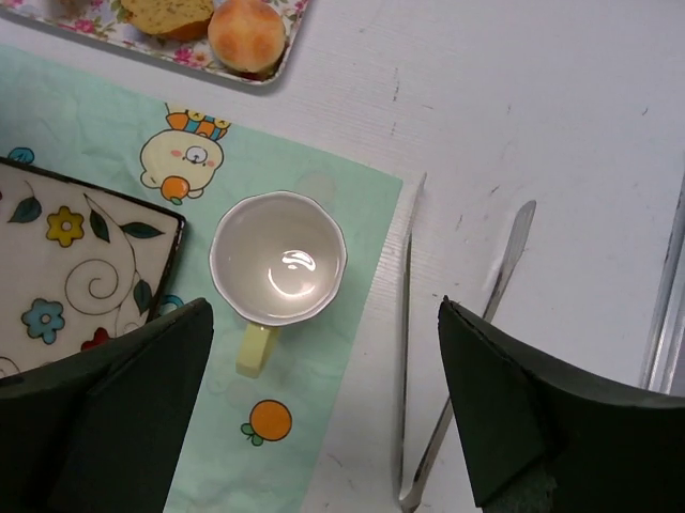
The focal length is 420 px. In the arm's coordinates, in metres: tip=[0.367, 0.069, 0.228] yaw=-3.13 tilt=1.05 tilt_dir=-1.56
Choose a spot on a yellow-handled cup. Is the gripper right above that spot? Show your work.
Yellow-handled cup: pixel (276, 258)
Going straight down, the gripper lands at: (333, 321)
Offset right in the picture ~ -0.034 m
Offset up in the picture ~ 0.036 m
Picture right, in the arm's axes = (cos(yaw), sin(yaw)) = (cos(-3.13), sin(-3.13)) = (-1.000, -0.012)
Picture up, in the arm's axes = (-sin(yaw), cos(yaw)) = (0.012, -1.000)
Move = offset right * picture right + offset up * picture up = -0.034 * (-1.000, -0.012) + 0.036 * (0.012, -1.000) = (0.034, -0.036) m
Goal = tip + move = (0.367, 0.069) + (0.034, -0.036) = (0.401, 0.033) m
Length of the move = sqrt(0.034**2 + (-0.036)**2) = 0.050 m
Lined up (within 0.02 m)? 0.050 >= 0.02, so no
